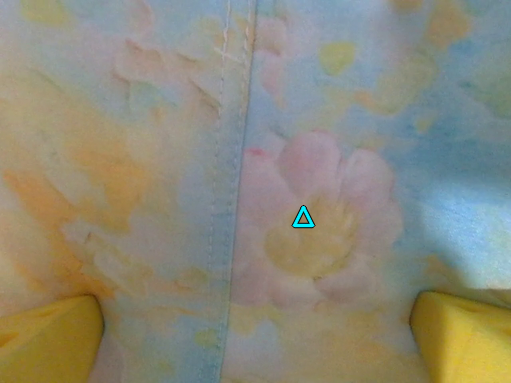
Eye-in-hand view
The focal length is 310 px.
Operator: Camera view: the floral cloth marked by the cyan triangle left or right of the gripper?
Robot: right
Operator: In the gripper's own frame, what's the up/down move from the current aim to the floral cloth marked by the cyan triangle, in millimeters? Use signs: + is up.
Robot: +29
